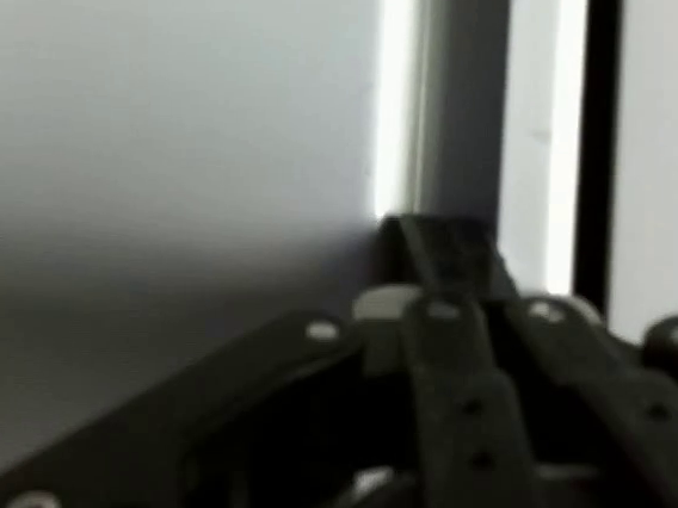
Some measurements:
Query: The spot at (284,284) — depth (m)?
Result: 0.179
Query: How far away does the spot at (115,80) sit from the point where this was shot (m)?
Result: 0.176
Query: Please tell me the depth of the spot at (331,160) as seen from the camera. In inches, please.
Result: 7.0
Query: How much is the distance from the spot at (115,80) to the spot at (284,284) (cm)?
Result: 5.5
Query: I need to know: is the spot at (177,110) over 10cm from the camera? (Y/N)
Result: Y
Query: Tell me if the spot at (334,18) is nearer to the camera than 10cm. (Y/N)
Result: N
